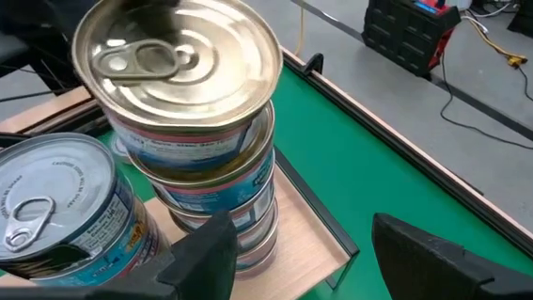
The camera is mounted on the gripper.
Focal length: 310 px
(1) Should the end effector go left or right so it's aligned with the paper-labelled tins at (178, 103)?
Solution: left
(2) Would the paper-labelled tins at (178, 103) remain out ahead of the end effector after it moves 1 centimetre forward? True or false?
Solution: true
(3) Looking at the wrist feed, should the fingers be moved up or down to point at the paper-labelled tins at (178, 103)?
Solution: up
